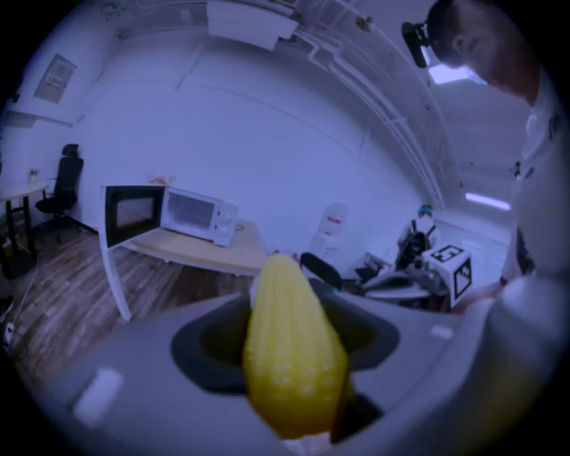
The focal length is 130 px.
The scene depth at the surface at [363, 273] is 2.0 metres.
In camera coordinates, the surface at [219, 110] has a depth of 1.1 metres.
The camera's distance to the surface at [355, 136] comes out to 1.7 metres.
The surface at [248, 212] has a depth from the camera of 1.5 metres.
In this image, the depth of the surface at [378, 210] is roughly 2.2 metres.
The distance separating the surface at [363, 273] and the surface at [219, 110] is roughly 3.0 metres.
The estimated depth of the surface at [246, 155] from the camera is 1.3 metres.
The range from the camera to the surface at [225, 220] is 0.6 metres.
